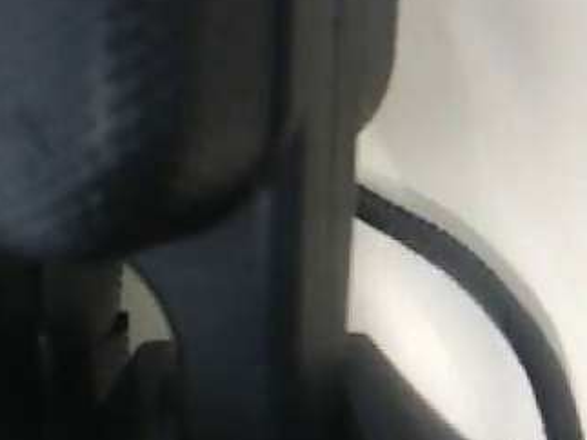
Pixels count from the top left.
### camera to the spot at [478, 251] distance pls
7.3 in

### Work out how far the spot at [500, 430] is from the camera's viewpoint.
7.7 in

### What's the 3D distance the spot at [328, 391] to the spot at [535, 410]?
4.6 in

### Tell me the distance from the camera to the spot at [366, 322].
7.6 in

